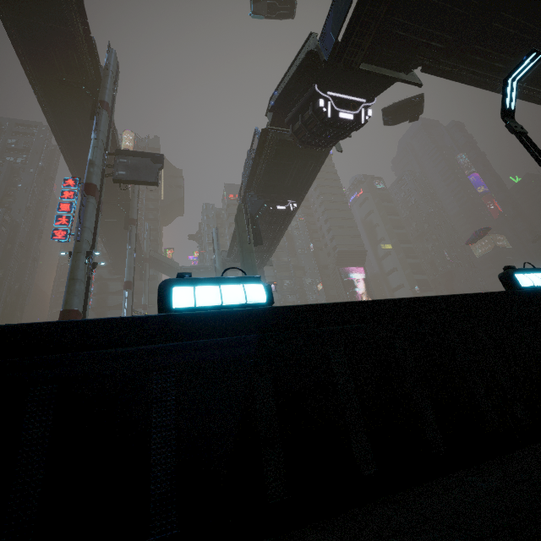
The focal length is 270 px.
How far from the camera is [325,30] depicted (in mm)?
11562

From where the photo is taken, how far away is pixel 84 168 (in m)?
32.1

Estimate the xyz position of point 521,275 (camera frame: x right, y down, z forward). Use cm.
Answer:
(460, 8, 495)

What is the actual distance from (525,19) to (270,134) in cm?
1332

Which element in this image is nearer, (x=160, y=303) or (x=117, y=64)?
(x=160, y=303)

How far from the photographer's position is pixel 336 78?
13.6 m

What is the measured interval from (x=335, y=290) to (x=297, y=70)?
6260 cm

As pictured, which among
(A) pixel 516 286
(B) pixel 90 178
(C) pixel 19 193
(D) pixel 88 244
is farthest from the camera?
(C) pixel 19 193

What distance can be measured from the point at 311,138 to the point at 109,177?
2874 cm

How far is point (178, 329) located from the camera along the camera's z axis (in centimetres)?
285

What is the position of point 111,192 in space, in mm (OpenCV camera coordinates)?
(-21133, -10370, 35875)

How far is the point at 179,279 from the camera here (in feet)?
10.2

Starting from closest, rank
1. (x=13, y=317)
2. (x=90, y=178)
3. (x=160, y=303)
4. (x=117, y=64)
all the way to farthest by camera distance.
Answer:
(x=160, y=303)
(x=90, y=178)
(x=117, y=64)
(x=13, y=317)

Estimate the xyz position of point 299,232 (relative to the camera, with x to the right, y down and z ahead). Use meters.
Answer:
(8.21, -10.83, 76.19)

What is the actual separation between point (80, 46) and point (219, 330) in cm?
3059

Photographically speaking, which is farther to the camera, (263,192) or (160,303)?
(263,192)

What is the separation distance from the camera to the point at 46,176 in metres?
70.8

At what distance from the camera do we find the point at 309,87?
14.4 meters

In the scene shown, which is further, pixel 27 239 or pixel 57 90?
pixel 27 239

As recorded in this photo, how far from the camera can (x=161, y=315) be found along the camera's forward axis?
9.40 feet

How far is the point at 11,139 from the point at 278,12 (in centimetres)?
7624

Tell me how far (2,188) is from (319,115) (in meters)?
76.8

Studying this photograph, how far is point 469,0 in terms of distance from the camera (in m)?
11.0
